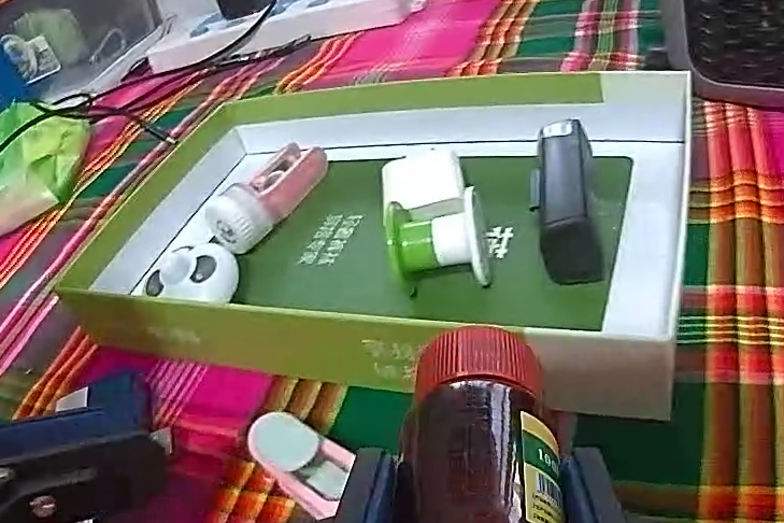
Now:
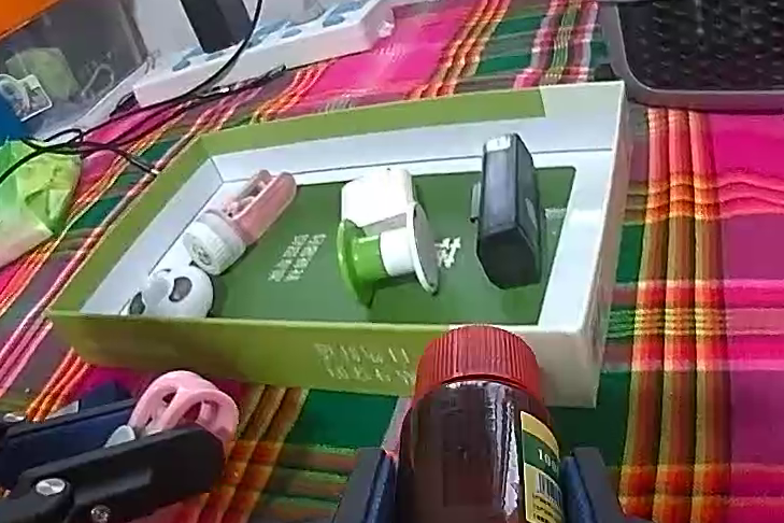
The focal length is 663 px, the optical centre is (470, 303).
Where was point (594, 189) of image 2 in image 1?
[656, 183]
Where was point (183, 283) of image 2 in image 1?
[206, 262]
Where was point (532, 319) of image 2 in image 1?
[596, 320]
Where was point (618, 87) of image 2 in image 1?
[684, 77]
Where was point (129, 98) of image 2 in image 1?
[143, 63]
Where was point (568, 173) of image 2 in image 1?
[625, 165]
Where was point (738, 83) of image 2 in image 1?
out of view
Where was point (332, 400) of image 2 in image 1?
[374, 399]
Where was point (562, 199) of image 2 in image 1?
[620, 192]
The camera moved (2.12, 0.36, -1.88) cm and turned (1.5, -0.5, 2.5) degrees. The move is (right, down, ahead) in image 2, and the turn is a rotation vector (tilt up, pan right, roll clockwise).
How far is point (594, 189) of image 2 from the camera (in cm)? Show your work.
In image 1: (656, 183)
Lens distortion: small
With the camera's turn undone = (656, 183) rotated by (-1.5, 0.5, -2.5) degrees = (656, 192)
Parallax in x = 656 − 594 = 62 px
Pixels from centre = 656 − 470 = 186 px
Depth = (focal length × move right − pixels from centre × move ahead) / parallax = (663 × 2.12 − 186 × (-1.88)) / 62 = (1405.56 − (-349.68)) / 62 = 1755.24 / 62 = 28.3 cm
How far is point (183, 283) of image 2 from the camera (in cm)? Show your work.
In image 1: (206, 262)
Lens distortion: too large to triangulate
Depth ≈ 26.7 cm
